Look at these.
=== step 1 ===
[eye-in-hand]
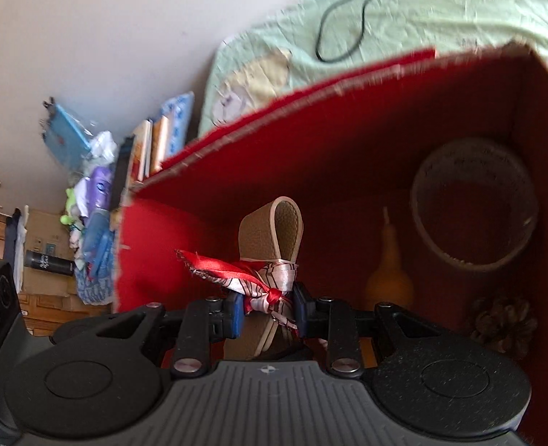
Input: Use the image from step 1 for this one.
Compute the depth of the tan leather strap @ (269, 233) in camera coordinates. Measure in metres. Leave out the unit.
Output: 0.128
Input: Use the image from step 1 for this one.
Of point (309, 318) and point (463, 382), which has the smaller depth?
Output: point (463, 382)
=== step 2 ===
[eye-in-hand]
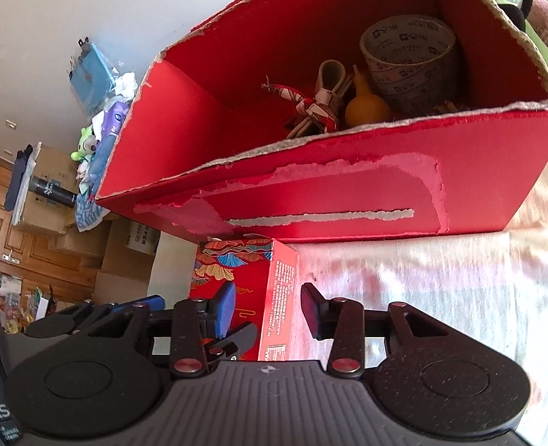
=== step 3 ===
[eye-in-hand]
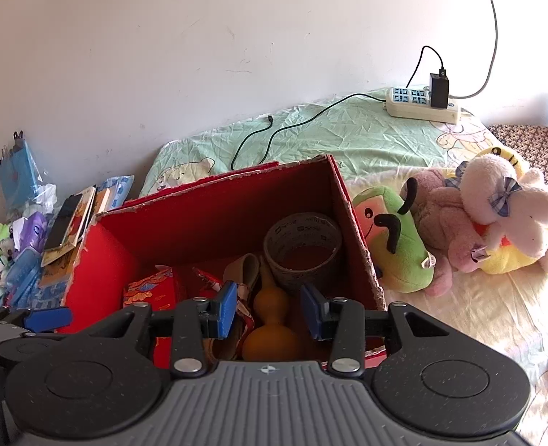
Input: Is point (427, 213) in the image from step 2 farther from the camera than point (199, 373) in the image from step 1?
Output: yes
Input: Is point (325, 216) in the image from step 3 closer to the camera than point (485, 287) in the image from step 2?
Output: no
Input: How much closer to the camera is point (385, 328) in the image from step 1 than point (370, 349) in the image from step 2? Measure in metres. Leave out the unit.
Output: 0.089
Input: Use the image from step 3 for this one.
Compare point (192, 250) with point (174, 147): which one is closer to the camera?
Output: point (192, 250)
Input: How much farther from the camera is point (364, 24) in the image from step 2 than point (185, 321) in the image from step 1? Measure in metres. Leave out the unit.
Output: 0.099
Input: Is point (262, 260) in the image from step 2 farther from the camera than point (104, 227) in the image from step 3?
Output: no
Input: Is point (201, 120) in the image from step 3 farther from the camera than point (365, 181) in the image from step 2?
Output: yes
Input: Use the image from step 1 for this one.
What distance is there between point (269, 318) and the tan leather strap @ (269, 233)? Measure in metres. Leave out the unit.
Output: 0.040
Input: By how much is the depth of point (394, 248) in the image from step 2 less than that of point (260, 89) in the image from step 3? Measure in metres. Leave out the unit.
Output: 0.373
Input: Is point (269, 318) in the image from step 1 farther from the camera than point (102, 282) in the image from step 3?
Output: no
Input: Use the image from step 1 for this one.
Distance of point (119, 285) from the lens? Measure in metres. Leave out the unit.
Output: 0.166
